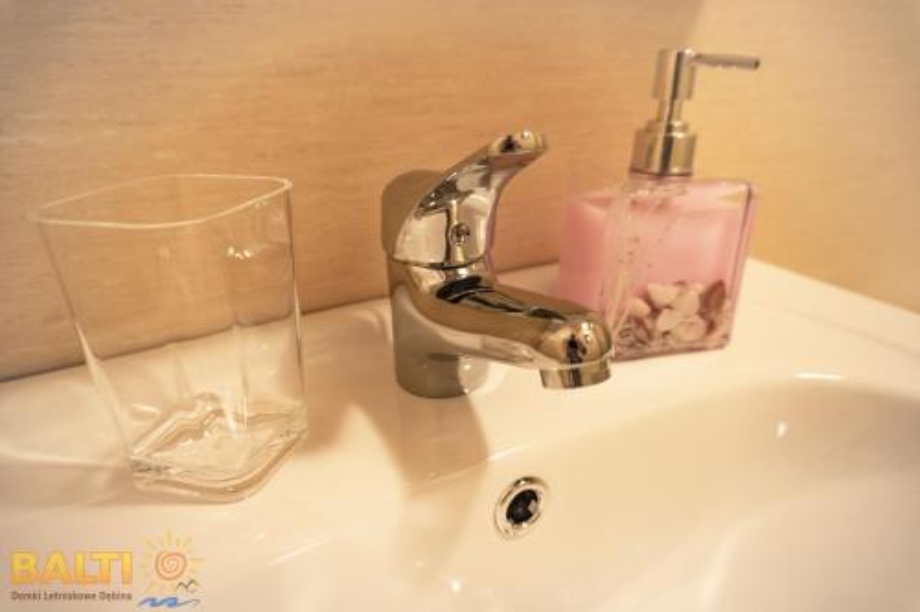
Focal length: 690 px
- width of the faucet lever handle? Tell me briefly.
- 3.8 centimetres wide.
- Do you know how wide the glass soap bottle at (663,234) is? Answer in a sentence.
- My estimate is 9.2 centimetres.
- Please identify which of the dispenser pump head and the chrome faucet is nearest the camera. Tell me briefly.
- The chrome faucet, by the look of it.
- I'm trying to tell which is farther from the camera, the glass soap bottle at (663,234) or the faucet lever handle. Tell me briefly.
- Looks like the glass soap bottle.
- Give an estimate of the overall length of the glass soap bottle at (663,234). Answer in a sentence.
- I make the glass soap bottle at (663,234) about 15.6 centimetres.
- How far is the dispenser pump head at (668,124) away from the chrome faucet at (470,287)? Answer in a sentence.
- It comes to 13.6 centimetres.
